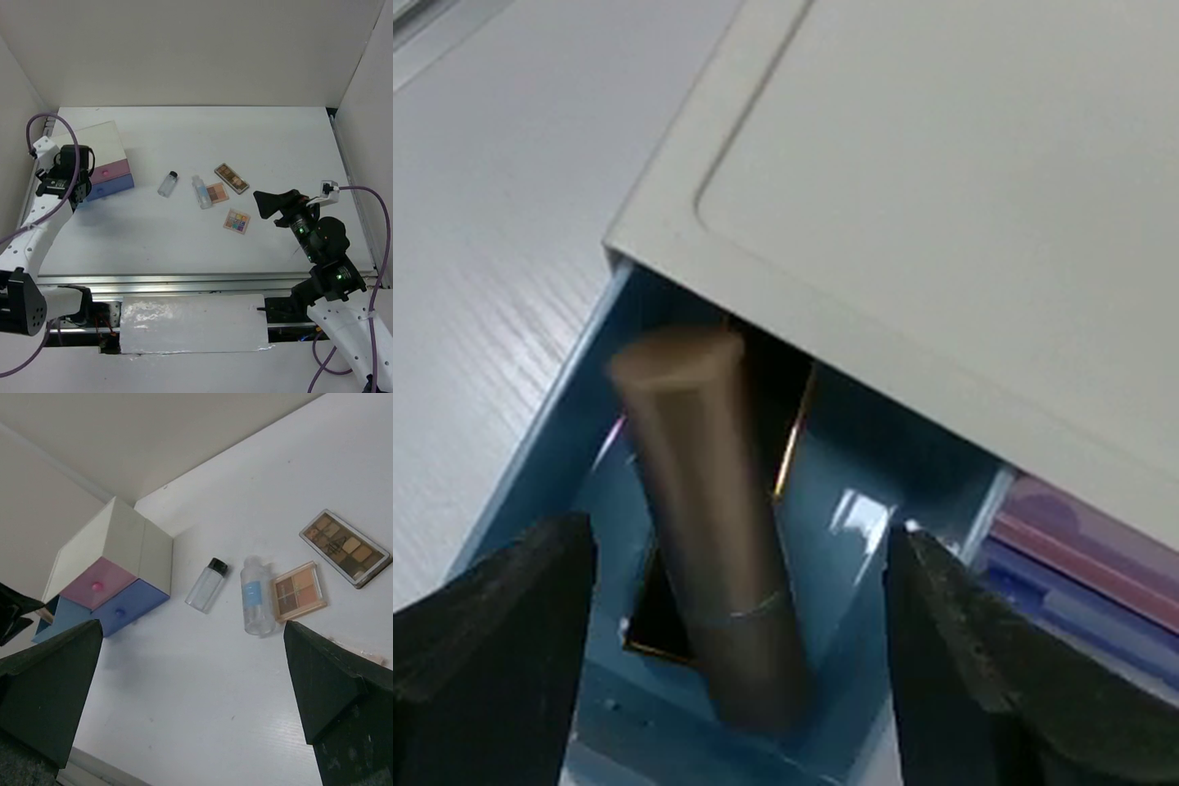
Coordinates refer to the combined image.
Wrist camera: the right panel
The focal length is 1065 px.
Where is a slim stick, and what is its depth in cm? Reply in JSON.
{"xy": [710, 514], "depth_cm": 17.8}
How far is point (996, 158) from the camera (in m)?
0.174
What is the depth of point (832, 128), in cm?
17.3
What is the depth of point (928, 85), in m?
0.175
